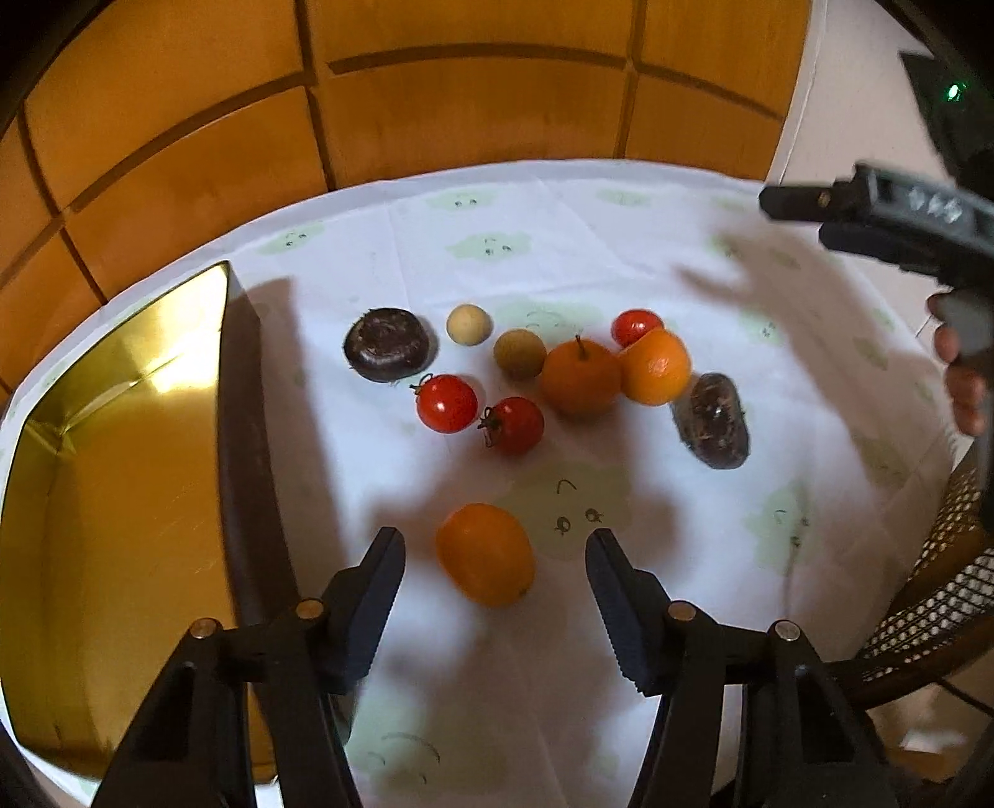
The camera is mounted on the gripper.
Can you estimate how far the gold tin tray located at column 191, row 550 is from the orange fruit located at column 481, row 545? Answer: Just about 155 mm.
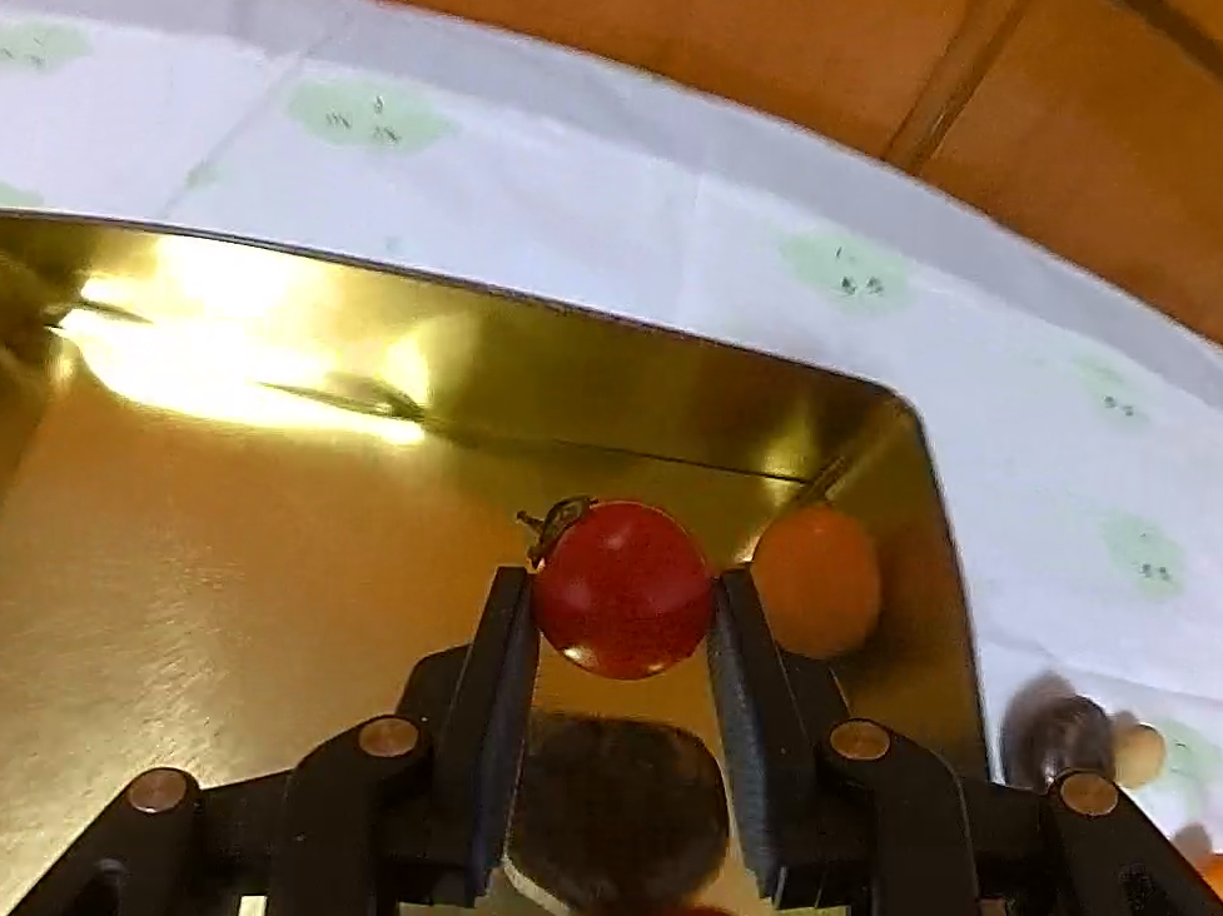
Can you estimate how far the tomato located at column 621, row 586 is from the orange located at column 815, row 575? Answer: Just about 92 mm.
